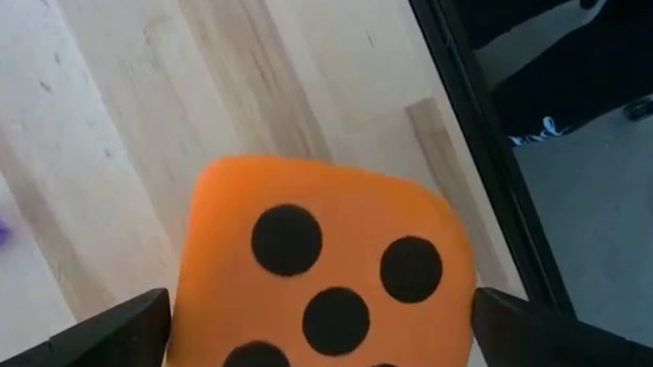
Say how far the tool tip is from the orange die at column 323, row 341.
12 mm
